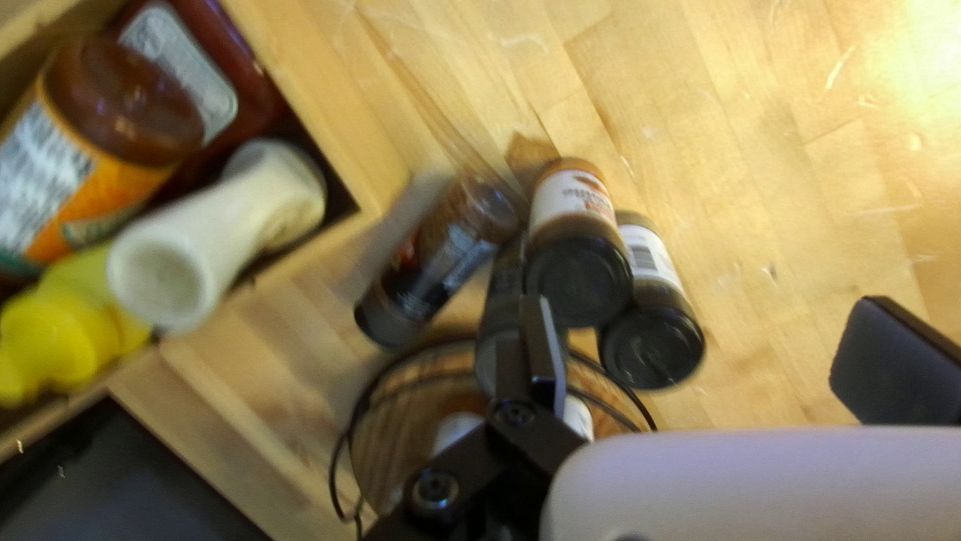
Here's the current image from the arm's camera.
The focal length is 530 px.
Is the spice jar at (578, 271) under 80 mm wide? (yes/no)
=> yes
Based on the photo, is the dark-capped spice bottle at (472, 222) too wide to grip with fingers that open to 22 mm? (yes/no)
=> yes
